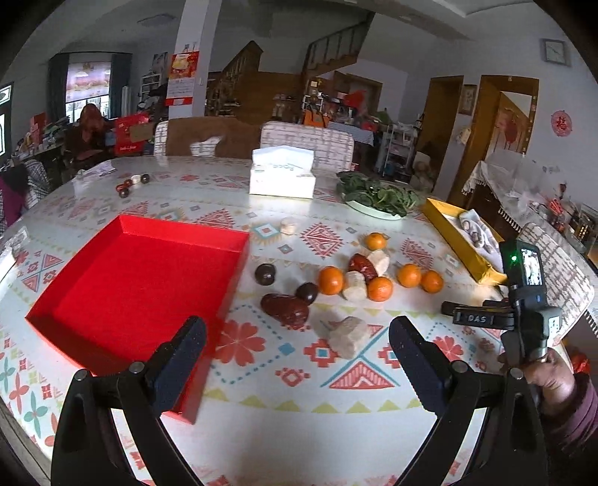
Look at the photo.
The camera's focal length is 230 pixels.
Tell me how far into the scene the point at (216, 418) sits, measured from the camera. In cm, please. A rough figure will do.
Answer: around 14 cm
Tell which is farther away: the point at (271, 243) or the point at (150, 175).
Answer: the point at (150, 175)
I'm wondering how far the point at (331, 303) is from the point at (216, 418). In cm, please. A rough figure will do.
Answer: around 17 cm
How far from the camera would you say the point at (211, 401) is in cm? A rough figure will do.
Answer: around 15 cm
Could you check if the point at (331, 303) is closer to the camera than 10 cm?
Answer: no
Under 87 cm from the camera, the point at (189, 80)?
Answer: no
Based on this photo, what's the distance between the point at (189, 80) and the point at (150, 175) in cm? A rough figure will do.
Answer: around 212 cm
